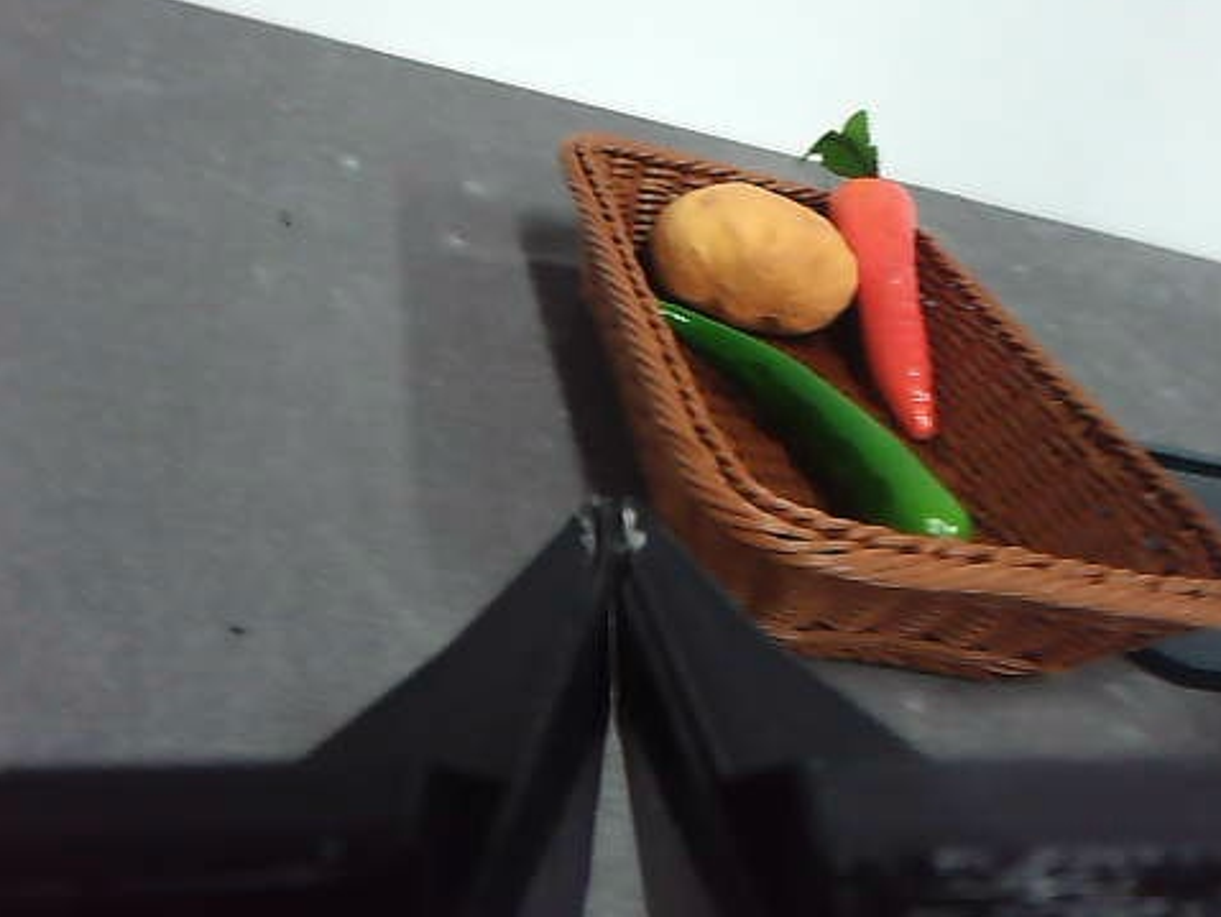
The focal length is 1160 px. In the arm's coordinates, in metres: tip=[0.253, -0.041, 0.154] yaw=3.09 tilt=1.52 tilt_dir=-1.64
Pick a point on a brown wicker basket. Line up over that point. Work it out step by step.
Brown wicker basket: pixel (1104, 575)
Spot straight below the gripper: below the picture
Error right in the picture ≈ 0.172 m
Error up in the picture ≈ 0.160 m
Picture right, in the arm's axes = (cos(yaw), sin(yaw)) = (cos(3.09), sin(3.09)) = (-0.999, 0.052)
Picture up, in the arm's axes = (-sin(yaw), cos(yaw)) = (-0.052, -0.999)
Move = error right × picture right + error up × picture up = 0.172 × (-0.999, 0.052) + 0.160 × (-0.052, -0.999) = (-0.180, -0.151) m
Target = tip + move = (0.253, -0.041) + (-0.180, -0.151) = (0.073, -0.192) m
Length of the move = √((-0.180)² + (-0.151)²) = 0.235 m
Lined up before moving (within 0.02 m)? 0.235 ≥ 0.02, so no
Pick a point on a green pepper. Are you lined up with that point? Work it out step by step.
Green pepper: pixel (818, 422)
Spot straight below the gripper: below the picture
Error right in the picture ≈ 0.111 m
Error up in the picture ≈ 0.253 m
Picture right, in the arm's axes = (cos(yaw), sin(yaw)) = (cos(3.09), sin(3.09)) = (-0.999, 0.052)
Picture up, in the arm's axes = (-sin(yaw), cos(yaw)) = (-0.052, -0.999)
Move = error right × picture right + error up × picture up = 0.111 × (-0.999, 0.052) + 0.253 × (-0.052, -0.999) = (-0.124, -0.247) m
Target = tip + move = (0.253, -0.041) + (-0.124, -0.247) = (0.129, -0.288) m
Length of the move = √((-0.124)² + (-0.247)²) = 0.276 m
Lined up (within 0.02 m)? 0.276 ≥ 0.02, so no
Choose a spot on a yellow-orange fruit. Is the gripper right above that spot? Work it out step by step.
Yellow-orange fruit: pixel (752, 256)
Spot straight below the gripper: below the picture
Error right in the picture ≈ 0.089 m
Error up in the picture ≈ 0.346 m
Picture right, in the arm's axes = (cos(yaw), sin(yaw)) = (cos(3.09), sin(3.09)) = (-0.999, 0.052)
Picture up, in the arm's axes = (-sin(yaw), cos(yaw)) = (-0.052, -0.999)
Move = error right × picture right + error up × picture up = 0.089 × (-0.999, 0.052) + 0.346 × (-0.052, -0.999) = (-0.107, -0.341) m
Target = tip + move = (0.253, -0.041) + (-0.107, -0.341) = (0.146, -0.382) m
Length of the move = √((-0.107)² + (-0.341)²) = 0.357 m
Lined up (within 0.02 m)? 0.357 ≥ 0.02, so no
